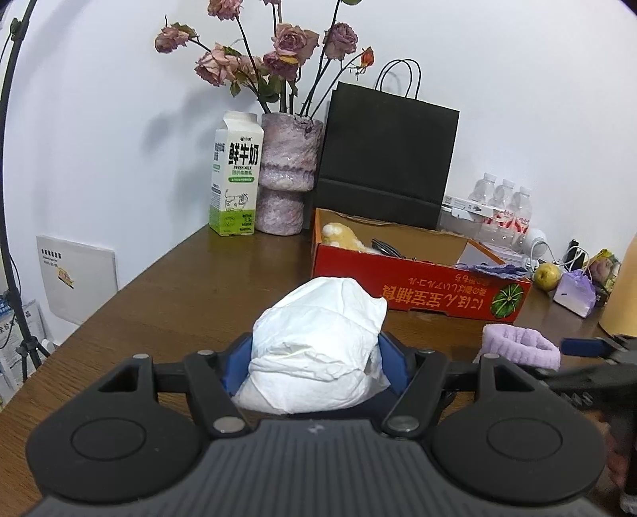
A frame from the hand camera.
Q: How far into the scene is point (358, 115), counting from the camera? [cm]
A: 51.1 cm
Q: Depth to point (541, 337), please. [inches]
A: 9.1 in
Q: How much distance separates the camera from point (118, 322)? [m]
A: 0.247 m
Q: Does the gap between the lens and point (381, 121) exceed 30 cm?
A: yes
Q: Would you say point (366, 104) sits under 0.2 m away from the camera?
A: no
